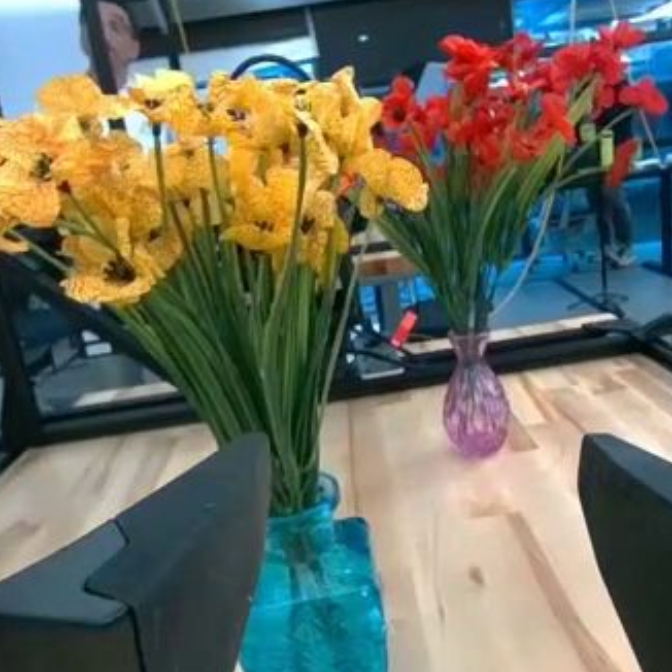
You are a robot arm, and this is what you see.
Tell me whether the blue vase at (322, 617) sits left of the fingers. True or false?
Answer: true
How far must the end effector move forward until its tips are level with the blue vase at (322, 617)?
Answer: 13.3 centimetres in the pointing direction.
